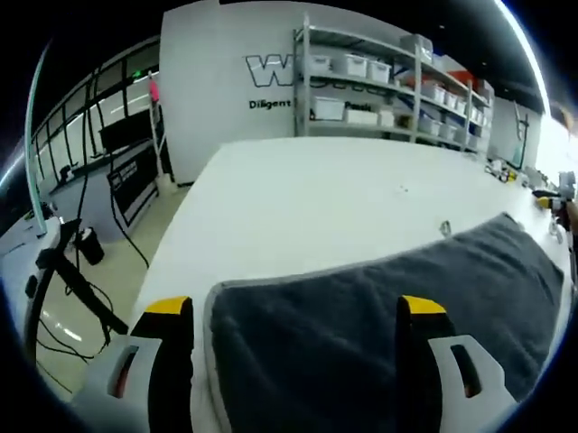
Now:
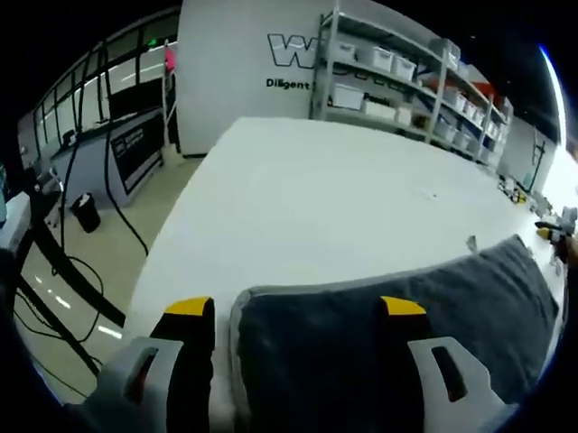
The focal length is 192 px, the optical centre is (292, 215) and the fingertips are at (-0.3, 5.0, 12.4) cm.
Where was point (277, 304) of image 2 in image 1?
[248, 294]
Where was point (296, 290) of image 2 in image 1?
[265, 282]
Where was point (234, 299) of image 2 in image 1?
[207, 293]
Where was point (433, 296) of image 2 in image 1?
[391, 282]
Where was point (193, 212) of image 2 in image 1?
[183, 231]
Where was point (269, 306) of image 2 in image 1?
[240, 296]
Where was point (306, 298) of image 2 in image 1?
[271, 287]
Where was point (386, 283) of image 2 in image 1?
[346, 272]
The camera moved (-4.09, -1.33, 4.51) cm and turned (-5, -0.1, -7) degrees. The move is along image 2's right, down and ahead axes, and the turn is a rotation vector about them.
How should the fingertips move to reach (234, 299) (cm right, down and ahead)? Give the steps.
In image 1: (207, 293)
Lens distortion: large, but it has little effect on this depth
With the camera's turn undone = (207, 293) rotated by (5, 0.1, 7) degrees = (202, 264)
Parallax in y = 264 - 299 = -35 px
Pixels from centre = 264 - 215 = 49 px
Depth = (focal length * move down - pixels from centre * move ahead) / parallax = (192 * (-1.33) - 49 * 4.51) / (-35) = (-255.36 - 220.99) / (-35) = -476.35 / (-35) = 13.6 cm
Right of the camera ~ -4.6 cm
Down from the camera ~ 6.7 cm
From the fingertips = (right, down, depth) - fingertips = (-4.6, 6.7, 13.6) - (-0.3, 5.0, 12.4) = (-4.3, 1.7, 1.2) cm
Would the fingertips close on that exact spot? maybe
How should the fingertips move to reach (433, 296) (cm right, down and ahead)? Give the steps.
In image 1: (391, 282)
Lens distortion: too large to triangulate
Depth ~ 14.5 cm
Right of the camera ~ 14.5 cm
Down from the camera ~ 8.3 cm
From the fingertips = (right, down, depth) - fingertips = (14.5, 8.3, 14.5) - (-0.3, 5.0, 12.4) = (14.8, 3.3, 2.1) cm
Would the fingertips close on that exact spot? no
